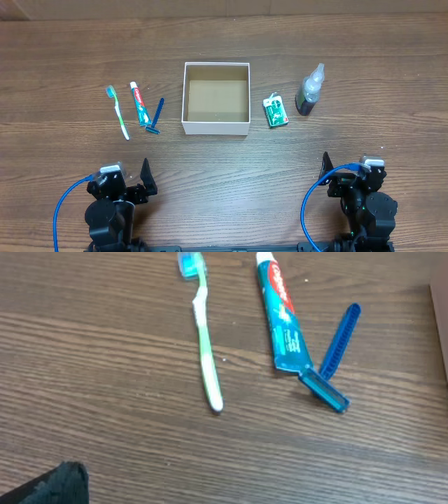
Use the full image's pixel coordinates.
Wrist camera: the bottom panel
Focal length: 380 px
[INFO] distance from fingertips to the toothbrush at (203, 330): 0.228 m
